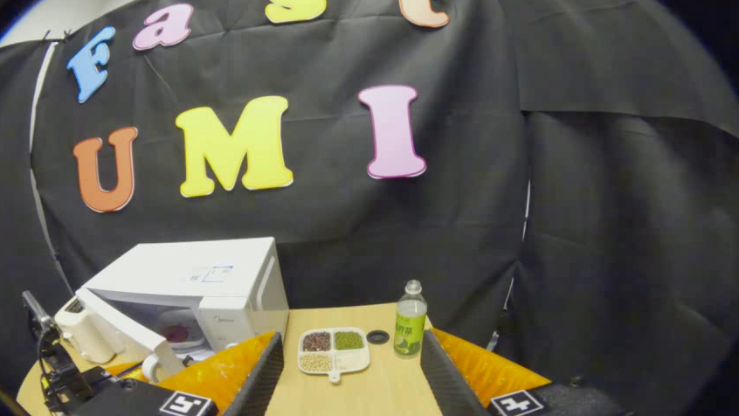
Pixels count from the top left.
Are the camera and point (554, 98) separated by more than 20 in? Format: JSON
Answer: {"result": true}
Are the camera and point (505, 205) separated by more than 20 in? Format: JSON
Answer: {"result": true}
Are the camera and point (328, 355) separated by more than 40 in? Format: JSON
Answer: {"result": false}
